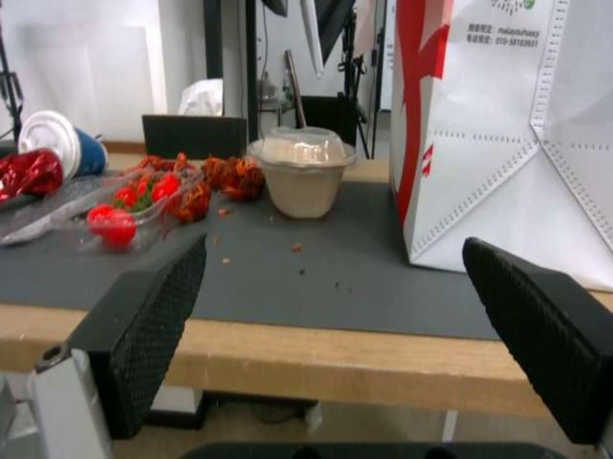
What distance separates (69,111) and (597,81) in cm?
110.1

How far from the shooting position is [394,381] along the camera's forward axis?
0.197 metres

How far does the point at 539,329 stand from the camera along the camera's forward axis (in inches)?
3.28

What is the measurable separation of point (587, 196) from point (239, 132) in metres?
0.665

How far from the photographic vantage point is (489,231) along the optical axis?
0.282m

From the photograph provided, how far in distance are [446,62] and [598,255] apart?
186 mm

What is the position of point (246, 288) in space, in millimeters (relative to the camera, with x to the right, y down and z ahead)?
(-54, 39, 276)

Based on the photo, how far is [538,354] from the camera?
3.32 inches

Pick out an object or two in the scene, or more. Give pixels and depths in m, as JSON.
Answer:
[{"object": "beige paper bowl", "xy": [304, 171], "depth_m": 0.377}, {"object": "takeout bag", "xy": [511, 134], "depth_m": 0.263}, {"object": "white-lidded blue cup", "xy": [57, 145], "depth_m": 0.510}]

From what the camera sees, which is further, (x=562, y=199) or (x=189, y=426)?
(x=189, y=426)

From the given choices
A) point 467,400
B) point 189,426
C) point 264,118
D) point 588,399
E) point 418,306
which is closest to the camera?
point 588,399

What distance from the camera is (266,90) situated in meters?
1.972

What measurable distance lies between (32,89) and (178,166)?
2.185 ft

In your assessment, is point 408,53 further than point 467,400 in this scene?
Yes

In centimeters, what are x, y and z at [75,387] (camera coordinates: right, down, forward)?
(-4.8, 2.5, 6.4)

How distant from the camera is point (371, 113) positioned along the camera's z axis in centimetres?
254.3

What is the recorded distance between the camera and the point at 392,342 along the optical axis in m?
0.216

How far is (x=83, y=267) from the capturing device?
303mm
